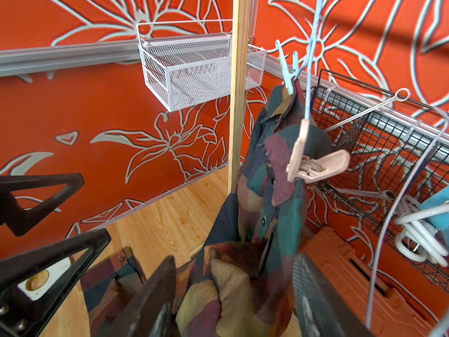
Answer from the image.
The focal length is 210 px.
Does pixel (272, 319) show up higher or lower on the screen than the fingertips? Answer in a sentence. Pixel (272, 319) is lower in the picture.
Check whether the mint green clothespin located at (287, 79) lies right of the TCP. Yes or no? yes
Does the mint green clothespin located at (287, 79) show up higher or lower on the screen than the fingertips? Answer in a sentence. In the image, the mint green clothespin located at (287, 79) appears higher than the fingertips.
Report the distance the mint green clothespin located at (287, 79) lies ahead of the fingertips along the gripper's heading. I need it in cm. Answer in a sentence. Ignoring sideways offset, the mint green clothespin located at (287, 79) is ahead of the fingertips along the tool axis by 25.8 cm.
